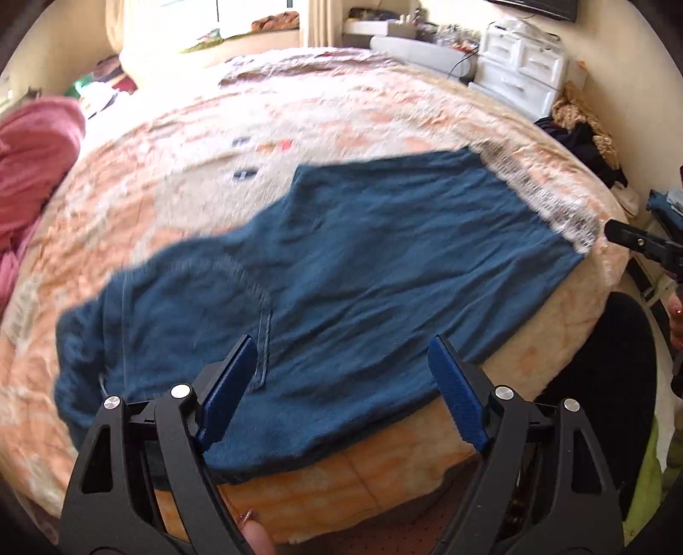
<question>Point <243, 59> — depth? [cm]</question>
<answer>106.7 cm</answer>
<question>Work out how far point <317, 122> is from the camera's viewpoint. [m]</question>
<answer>0.378 m</answer>
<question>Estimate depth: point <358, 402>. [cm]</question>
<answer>13.1 cm</answer>
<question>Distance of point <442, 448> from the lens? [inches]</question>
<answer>5.1 in</answer>
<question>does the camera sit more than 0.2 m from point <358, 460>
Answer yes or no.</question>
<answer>no</answer>
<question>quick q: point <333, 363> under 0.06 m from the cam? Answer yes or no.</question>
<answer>no</answer>
